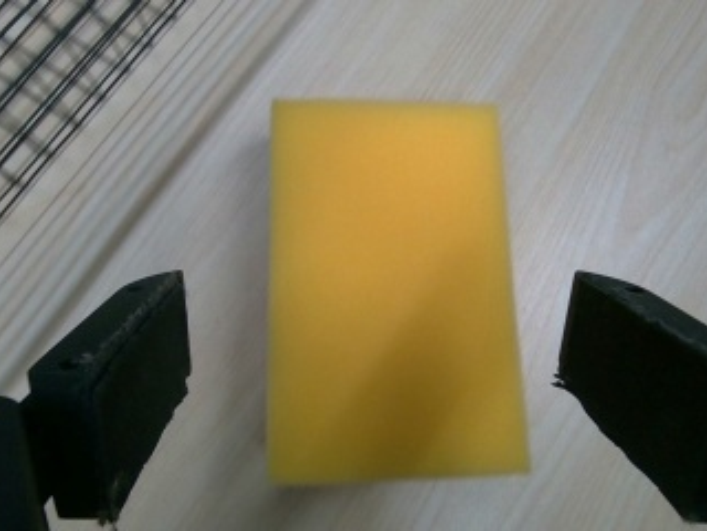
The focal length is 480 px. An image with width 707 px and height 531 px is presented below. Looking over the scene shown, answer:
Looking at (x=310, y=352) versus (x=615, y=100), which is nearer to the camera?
(x=310, y=352)

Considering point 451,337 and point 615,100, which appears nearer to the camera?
point 451,337

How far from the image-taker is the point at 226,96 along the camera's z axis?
0.561 feet

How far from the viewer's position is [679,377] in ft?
0.232

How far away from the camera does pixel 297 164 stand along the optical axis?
13.4 cm

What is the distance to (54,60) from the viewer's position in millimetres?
166

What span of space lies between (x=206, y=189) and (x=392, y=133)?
0.068m

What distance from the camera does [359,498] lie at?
15.3 centimetres

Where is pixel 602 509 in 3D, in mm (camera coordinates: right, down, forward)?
(82, 80, 160)

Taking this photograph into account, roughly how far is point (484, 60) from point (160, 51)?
0.398 feet

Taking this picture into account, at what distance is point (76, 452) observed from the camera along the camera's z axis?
0.063 meters

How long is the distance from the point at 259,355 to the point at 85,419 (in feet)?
0.315

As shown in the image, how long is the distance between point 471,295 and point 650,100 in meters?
0.125

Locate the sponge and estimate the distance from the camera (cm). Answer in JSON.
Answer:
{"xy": [394, 288], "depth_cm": 12.9}

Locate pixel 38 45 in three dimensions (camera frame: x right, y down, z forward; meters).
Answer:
(-0.113, -0.079, 0.166)

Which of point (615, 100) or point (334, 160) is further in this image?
point (615, 100)

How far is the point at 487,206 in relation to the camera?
0.137m

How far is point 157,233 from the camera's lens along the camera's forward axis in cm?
16.0
